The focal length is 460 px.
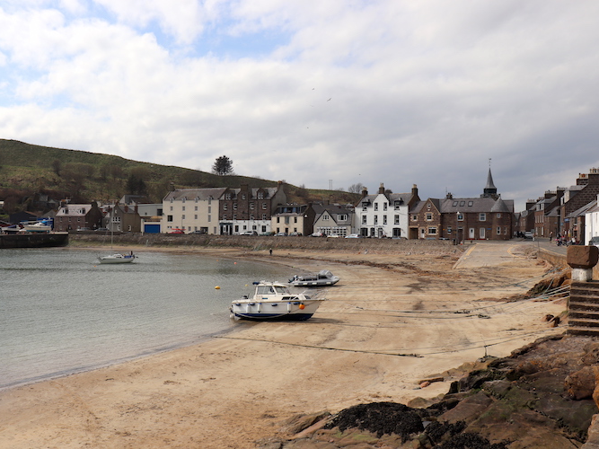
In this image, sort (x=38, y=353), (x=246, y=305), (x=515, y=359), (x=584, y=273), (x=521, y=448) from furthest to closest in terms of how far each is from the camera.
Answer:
(x=246, y=305) > (x=38, y=353) > (x=584, y=273) > (x=515, y=359) > (x=521, y=448)

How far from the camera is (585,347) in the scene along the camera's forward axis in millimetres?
10947

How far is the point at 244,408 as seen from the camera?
12.7 metres

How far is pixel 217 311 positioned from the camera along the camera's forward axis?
29763 mm

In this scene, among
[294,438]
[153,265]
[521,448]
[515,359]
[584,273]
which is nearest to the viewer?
[521,448]

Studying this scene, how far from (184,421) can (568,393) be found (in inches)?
352

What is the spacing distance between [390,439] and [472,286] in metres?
29.3

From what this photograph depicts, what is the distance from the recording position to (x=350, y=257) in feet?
236

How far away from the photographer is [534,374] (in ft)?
30.9

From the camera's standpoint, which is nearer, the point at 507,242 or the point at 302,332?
the point at 302,332

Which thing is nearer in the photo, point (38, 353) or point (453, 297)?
point (38, 353)

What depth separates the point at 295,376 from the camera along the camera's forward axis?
15.4 m

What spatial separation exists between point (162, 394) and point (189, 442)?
150 inches

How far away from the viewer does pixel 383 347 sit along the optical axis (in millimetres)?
18609

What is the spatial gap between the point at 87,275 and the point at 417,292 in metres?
39.4

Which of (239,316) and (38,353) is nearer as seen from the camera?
(38,353)

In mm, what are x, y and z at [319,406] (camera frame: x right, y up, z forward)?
(528, -4857, 12306)

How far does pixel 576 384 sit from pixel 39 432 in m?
12.3

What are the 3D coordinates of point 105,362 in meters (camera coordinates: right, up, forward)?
(-7.63, -5.43, 18.22)

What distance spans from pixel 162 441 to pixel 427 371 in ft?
27.1

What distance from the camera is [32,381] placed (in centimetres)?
1601

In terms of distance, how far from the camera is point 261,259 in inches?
2911

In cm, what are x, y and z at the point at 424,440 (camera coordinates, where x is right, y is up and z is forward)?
(205, -354, 755)
